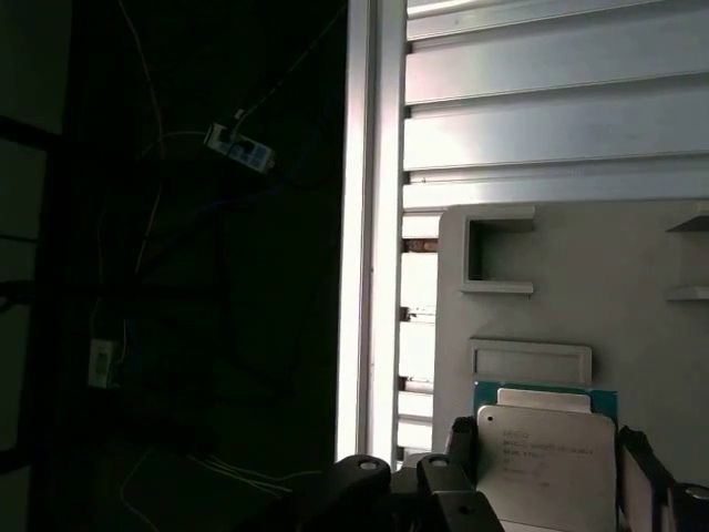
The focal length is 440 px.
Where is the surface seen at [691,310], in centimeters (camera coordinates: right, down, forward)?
(13.8, 1.5, 17.7)

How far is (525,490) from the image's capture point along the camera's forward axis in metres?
0.130

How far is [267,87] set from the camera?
49.49 inches

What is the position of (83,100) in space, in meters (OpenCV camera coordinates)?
(-0.963, -0.624, 1.555)

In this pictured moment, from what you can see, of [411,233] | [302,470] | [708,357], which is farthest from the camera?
[302,470]

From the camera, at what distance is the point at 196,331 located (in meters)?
1.301

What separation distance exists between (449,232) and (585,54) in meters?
0.101

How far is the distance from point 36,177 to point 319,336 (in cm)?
101.0

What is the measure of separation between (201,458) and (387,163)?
4.181ft

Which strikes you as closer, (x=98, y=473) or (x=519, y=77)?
(x=519, y=77)

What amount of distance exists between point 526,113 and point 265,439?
114.7 cm

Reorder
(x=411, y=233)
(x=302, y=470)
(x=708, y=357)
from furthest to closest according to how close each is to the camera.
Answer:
(x=302, y=470) → (x=411, y=233) → (x=708, y=357)

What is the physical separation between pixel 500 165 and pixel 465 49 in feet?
0.208

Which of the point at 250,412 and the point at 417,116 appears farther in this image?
the point at 250,412

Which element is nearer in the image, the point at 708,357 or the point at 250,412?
the point at 708,357

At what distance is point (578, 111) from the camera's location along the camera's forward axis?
0.202m

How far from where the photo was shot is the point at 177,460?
129.9cm

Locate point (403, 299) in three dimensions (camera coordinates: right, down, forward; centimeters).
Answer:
(2.6, 1.3, 22.7)

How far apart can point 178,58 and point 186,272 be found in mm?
699

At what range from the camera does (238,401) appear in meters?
1.224

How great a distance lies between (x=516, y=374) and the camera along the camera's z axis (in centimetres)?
19.9

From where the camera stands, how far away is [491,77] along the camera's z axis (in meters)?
0.216

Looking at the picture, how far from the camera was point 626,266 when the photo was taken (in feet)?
0.606
